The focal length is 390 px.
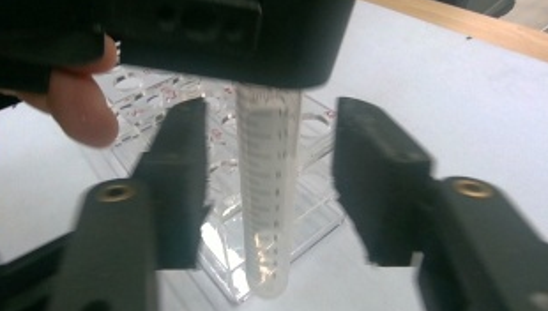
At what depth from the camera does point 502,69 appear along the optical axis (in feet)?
1.109

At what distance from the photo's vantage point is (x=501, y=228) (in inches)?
2.96

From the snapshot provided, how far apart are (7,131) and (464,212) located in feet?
1.060

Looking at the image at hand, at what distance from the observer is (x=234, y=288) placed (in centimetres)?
19.5

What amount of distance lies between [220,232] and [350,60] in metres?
0.211

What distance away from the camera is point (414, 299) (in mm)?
195

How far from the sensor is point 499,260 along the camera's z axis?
0.220 ft

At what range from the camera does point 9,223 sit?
22.5 centimetres

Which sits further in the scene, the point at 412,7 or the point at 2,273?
the point at 412,7

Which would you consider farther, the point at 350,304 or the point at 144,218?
the point at 350,304

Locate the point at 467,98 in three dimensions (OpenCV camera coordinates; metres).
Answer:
(0.151, -0.045, 0.311)

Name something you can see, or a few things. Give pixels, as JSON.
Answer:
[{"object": "clear rack", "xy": [223, 188]}]

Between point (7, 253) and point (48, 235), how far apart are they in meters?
0.023

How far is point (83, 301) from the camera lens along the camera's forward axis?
0.059m

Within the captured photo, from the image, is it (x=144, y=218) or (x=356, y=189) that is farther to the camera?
(x=356, y=189)

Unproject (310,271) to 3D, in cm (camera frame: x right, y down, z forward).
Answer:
(1.8, 6.0, 20.5)

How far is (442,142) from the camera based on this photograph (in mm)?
275

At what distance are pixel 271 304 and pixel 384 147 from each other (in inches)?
5.00
